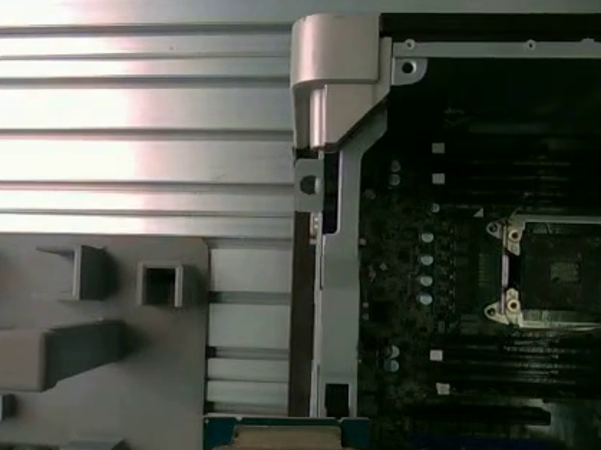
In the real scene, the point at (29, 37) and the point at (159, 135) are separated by 5.1 inches, point to point.
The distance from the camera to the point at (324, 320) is 9.3 inches.
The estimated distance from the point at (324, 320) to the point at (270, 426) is 3.4 inches.
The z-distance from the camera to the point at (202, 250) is 16.0 inches.
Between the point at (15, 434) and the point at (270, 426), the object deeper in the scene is the point at (15, 434).
